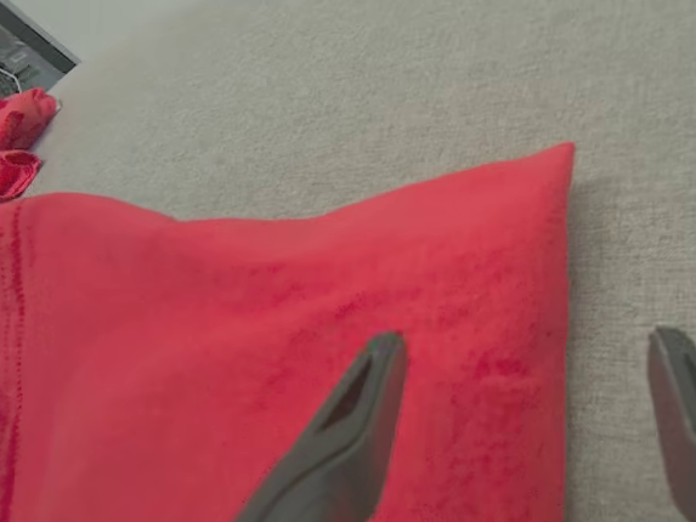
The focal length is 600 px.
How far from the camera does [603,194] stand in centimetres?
14.5

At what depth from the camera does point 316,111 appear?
26.6cm

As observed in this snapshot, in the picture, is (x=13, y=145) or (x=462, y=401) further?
(x=13, y=145)

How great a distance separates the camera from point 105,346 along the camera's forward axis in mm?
198

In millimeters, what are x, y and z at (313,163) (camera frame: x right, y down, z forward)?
(-12, -37, 244)

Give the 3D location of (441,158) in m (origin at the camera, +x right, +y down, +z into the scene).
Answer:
(0.030, -0.033, 0.196)

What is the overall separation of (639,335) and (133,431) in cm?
12.9

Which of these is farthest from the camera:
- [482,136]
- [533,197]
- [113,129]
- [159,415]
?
[113,129]

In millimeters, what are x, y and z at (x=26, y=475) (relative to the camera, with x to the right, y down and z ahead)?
(-95, 66, 209)

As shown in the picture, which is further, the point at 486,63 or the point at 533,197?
the point at 486,63

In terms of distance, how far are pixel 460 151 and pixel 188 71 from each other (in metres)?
0.26

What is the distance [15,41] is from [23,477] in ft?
6.29

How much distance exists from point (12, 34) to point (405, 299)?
2.00 meters

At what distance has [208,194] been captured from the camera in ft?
0.93

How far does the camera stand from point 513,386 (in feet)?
0.41

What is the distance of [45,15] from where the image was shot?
3.813 ft

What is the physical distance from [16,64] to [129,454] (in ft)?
6.54

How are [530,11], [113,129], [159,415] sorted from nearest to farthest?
[159,415] → [530,11] → [113,129]

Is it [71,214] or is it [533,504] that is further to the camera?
[71,214]

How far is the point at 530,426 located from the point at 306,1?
0.30 m

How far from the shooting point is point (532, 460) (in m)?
0.12

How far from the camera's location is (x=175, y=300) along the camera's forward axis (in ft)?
0.61

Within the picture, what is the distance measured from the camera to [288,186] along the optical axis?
0.25 metres
